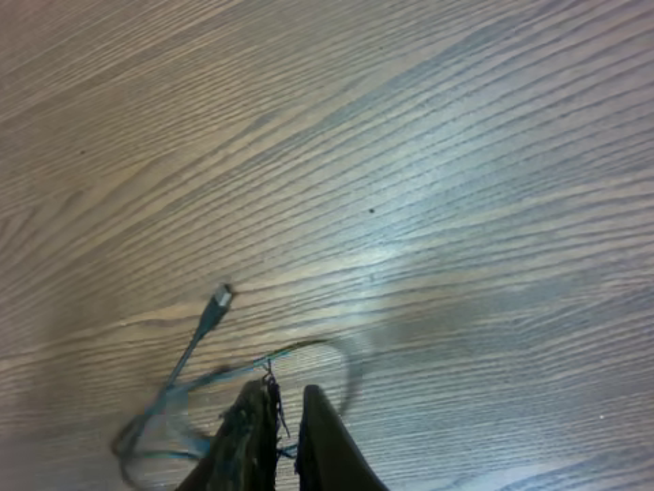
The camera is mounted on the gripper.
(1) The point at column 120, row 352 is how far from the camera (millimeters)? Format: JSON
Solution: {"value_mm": 355}
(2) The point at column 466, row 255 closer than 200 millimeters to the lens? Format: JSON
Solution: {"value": false}
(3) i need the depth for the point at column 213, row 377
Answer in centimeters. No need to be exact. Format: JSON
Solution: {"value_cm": 34}
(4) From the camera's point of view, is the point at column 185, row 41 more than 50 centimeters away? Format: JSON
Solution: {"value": false}
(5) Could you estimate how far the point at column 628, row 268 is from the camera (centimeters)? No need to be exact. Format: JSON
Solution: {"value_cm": 28}
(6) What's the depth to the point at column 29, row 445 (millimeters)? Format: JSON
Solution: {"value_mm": 371}
